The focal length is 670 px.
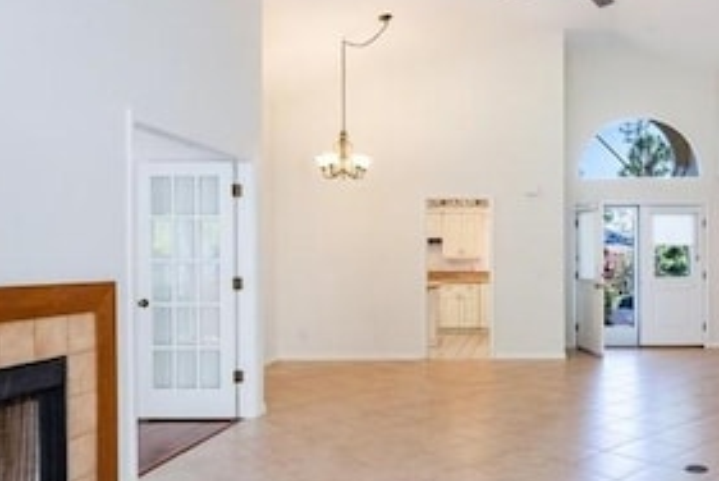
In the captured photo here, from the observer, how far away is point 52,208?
145 inches

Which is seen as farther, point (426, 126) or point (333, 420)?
point (426, 126)

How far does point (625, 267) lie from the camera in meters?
9.09

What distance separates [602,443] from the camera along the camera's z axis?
4.36 m

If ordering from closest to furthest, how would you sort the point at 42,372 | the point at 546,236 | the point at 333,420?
the point at 42,372 → the point at 333,420 → the point at 546,236

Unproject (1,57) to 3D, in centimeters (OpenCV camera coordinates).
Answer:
(-142, -76, 338)

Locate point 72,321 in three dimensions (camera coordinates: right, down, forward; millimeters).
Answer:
(-1327, 410, 3793)

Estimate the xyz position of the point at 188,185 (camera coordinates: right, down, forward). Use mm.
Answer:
(-1258, -424, 5950)

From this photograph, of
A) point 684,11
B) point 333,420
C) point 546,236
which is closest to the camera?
point 333,420

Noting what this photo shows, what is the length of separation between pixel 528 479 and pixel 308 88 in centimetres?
630

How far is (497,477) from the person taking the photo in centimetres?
386

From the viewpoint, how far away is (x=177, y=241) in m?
5.97

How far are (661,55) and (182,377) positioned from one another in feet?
23.4

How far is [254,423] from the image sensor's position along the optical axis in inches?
223

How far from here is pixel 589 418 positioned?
511 cm

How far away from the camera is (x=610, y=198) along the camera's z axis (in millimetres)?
8959

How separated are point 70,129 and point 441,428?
3.09 metres

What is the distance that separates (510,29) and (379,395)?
4.55 m

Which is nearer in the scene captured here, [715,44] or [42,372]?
[42,372]

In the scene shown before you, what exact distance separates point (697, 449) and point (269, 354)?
590 centimetres

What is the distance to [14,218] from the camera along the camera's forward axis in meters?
3.45

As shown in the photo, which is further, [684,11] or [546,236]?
[546,236]

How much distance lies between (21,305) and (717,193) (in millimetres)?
8233
